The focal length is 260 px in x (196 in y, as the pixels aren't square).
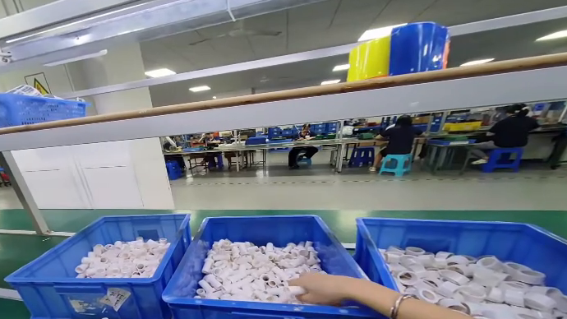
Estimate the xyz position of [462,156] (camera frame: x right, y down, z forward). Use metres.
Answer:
(3.032, 0.082, 6.079)

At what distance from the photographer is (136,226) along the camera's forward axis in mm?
825

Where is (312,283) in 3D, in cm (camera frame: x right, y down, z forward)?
(5.6, 27.7, 42.6)

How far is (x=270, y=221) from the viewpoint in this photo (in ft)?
2.74

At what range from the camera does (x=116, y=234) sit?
0.80 metres

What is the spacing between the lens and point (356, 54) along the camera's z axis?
45.6 cm

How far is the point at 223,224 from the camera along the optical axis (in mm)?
814

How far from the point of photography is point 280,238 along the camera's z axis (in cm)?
85.0

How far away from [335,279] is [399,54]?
404mm

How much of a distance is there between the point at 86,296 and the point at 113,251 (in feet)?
1.06

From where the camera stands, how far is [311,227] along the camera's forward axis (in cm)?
83.6

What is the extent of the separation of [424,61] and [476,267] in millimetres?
661

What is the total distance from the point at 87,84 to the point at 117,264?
89.76 inches

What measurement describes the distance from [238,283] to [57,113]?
30.08 inches

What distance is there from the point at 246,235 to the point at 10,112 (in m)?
0.78

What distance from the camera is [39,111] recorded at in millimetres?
548

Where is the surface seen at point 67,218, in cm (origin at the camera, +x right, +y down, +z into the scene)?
(-146.8, 49.5, 139.0)

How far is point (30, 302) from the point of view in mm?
365
